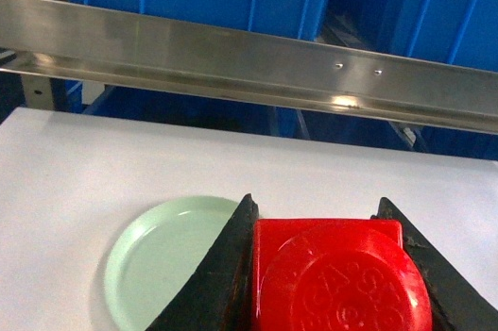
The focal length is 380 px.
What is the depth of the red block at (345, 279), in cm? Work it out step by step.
Actual size ≈ 3.1 cm
Edges: (253, 279), (422, 279)
Size in pixels = 422 − 253 = 169 px
Depth = focal length × actual size / size in pixels = 380 × 3.1 / 169 = 7.0 cm
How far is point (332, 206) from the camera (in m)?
0.510
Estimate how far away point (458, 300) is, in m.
0.063
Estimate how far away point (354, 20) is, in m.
0.658
